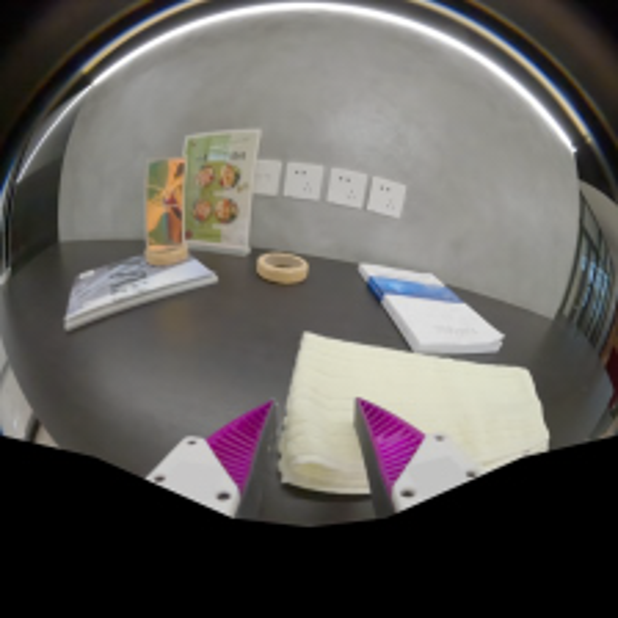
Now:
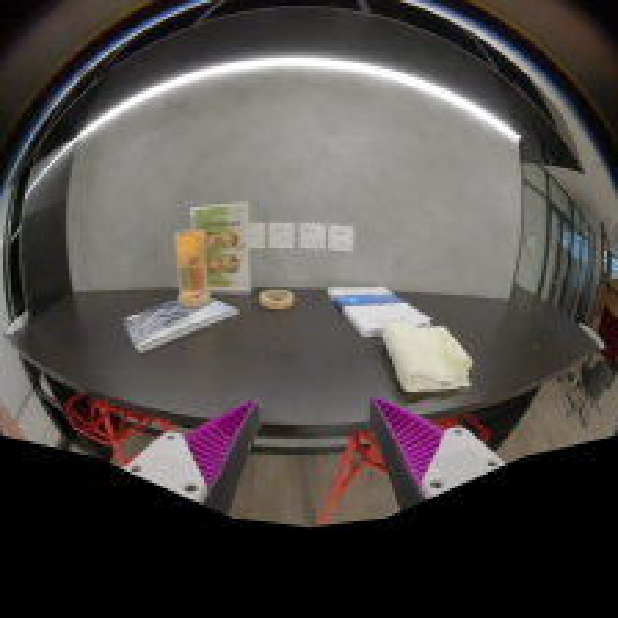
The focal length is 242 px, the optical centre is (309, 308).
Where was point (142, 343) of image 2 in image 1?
[72, 314]
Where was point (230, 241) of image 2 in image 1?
[228, 179]
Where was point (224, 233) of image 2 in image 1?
[222, 167]
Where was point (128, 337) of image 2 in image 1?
[66, 304]
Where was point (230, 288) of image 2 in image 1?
[221, 244]
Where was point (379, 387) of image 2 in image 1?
hidden
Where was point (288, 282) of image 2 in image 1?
[303, 247]
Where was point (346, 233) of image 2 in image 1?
[395, 191]
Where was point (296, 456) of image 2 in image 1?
hidden
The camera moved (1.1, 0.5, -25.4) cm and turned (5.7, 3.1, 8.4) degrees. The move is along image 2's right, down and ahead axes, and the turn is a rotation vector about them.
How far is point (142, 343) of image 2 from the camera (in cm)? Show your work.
Match in image 1: (72, 314)
Lens distortion: too large to triangulate
Depth: about 46.4 cm
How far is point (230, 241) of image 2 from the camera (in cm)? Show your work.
Match in image 1: (228, 179)
Lens distortion: too large to triangulate
Depth: about 74.3 cm
